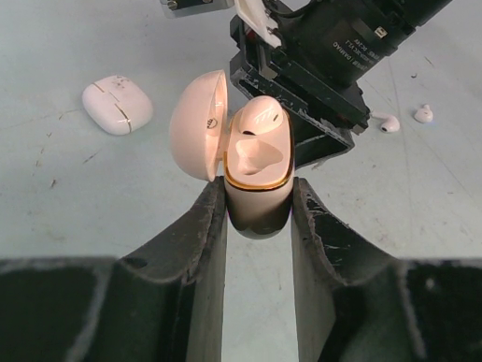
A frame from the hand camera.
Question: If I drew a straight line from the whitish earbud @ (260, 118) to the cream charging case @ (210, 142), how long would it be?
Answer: approx. 2.5 cm

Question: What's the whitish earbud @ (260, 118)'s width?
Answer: approx. 1.5 cm

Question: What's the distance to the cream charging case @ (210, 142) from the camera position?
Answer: approx. 12.0 cm

